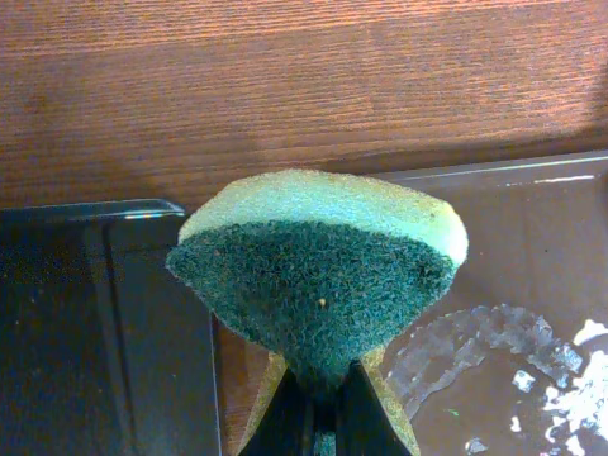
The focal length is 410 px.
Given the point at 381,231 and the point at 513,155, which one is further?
the point at 513,155

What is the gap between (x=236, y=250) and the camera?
2.93 inches

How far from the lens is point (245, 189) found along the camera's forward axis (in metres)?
0.079

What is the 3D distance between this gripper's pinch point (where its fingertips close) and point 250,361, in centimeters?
17.3

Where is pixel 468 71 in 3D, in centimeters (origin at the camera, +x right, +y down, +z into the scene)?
(10.1, -9.6, 24.5)

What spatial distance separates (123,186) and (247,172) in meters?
0.075

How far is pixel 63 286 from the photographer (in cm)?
25.6

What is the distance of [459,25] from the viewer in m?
0.245

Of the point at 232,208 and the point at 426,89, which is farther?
the point at 426,89

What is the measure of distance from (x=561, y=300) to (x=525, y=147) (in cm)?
9.9

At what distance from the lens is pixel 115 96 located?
0.253 metres

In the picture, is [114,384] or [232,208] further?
[114,384]

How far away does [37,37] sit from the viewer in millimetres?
253

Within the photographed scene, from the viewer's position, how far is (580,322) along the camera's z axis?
0.248 metres

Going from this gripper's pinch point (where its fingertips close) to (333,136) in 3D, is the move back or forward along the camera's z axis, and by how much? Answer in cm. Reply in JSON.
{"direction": "forward", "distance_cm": 15.4}

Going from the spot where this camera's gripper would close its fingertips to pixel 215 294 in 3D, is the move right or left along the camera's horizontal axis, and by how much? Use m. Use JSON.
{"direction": "left", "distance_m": 0.022}

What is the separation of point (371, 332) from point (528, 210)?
213mm

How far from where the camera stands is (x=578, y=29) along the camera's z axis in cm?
24.2

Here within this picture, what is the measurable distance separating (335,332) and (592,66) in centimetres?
26.8

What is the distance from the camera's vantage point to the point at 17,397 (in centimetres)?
26.0

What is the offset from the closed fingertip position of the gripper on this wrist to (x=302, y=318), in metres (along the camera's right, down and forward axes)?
(-0.005, -0.017, -0.019)

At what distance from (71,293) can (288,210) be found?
0.233m

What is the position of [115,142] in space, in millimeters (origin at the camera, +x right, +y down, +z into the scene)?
(-113, -51, 254)

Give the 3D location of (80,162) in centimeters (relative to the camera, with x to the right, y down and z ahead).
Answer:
(-13.4, -3.9, 25.5)
